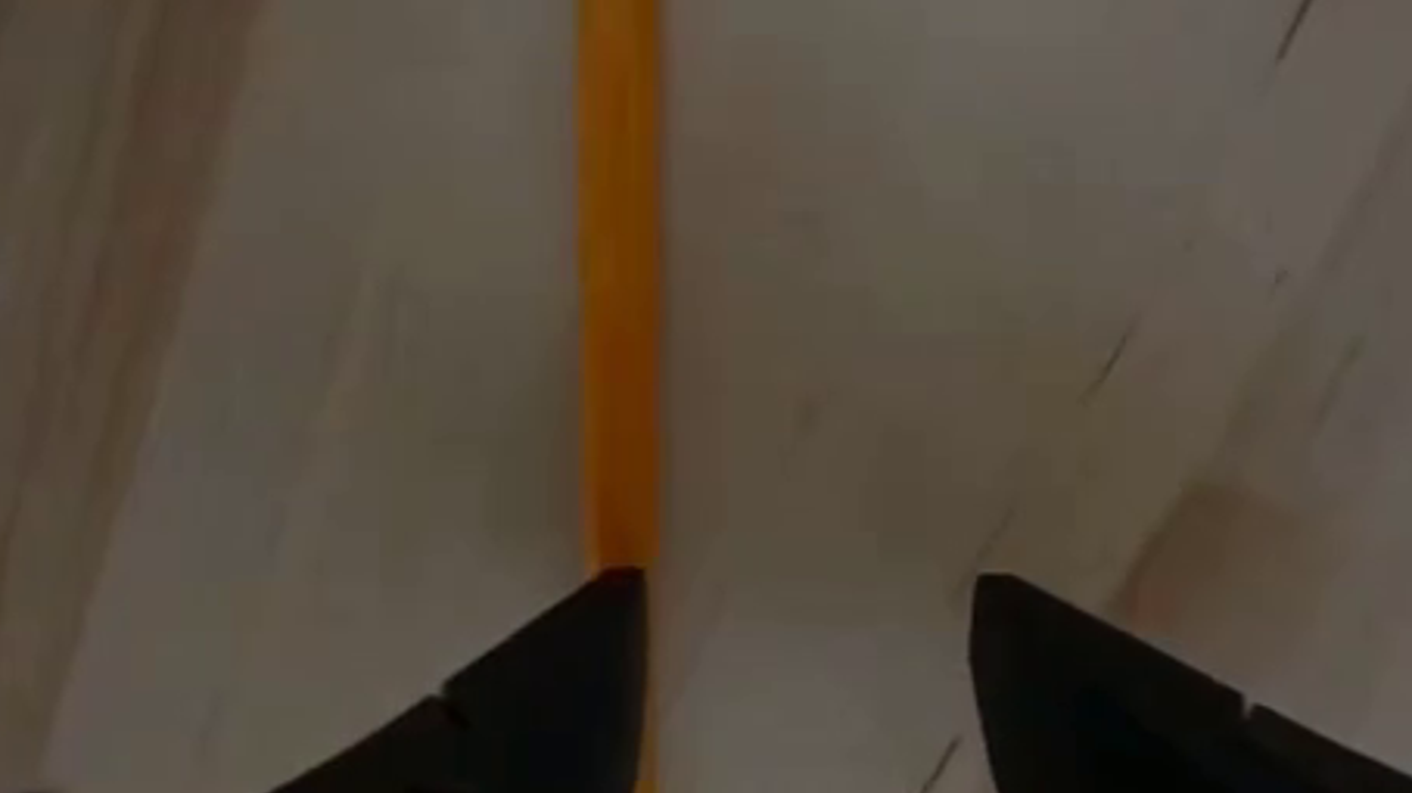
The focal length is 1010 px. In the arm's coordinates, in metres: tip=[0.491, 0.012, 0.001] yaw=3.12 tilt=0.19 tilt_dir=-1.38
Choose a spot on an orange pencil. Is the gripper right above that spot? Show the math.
Orange pencil: pixel (620, 231)
Spot straight below the gripper: (827, 621)
Gap right in the picture ≈ -0.021 m
Gap up in the picture ≈ 0.043 m
Picture right, in the arm's axes = (cos(yaw), sin(yaw)) = (cos(3.12), sin(3.12)) = (-1.000, 0.022)
Picture up, in the arm's axes = (-sin(yaw), cos(yaw)) = (-0.022, -1.000)
Move = gap right · picture right + gap up · picture up = -0.021 · (-1.000, 0.022) + 0.043 · (-0.022, -1.000) = (0.020, -0.043) m
Target = tip + move = (0.491, 0.012) + (0.020, -0.043) = (0.511, -0.031) m
Distance to move = √(0.020² + (-0.043)²) = 0.047 m
Lined up (within 0.02 m)? 0.047 ≥ 0.02, so no
